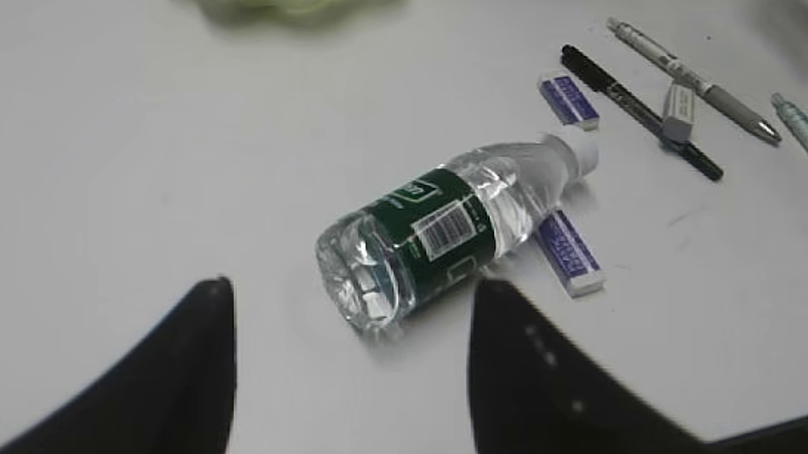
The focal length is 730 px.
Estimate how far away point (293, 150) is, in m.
0.474
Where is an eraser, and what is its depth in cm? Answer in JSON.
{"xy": [560, 89], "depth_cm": 49.7}
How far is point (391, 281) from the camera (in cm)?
35.7
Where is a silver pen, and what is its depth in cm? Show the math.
Location: (711, 92)
Opposite edges: (608, 18), (779, 141)
Apparent size = √((779 − 608)² + (141 − 18)²) = 211 px
True size ≈ 14.6 cm
Depth = focal length × true size / apparent size = 730 × 14.6 / 211 = 50.5 cm
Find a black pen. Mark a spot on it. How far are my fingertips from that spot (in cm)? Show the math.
Where the fingertips would meet: at (347, 328), depth ≈ 12.0 cm
Black pen: at (582, 67), depth ≈ 51.9 cm
Forward = object depth − fingertip depth = 51.9 − 12.0 = 39.9 cm
Right of the fingertips ≈ 17.4 cm
Down from the fingertips ≈ -8.1 cm
Straight-line distance = √(forward² + right² + down²) = √(39.9² + 17.4² + (-8.1)²) = 44.3 cm
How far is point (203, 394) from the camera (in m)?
0.097
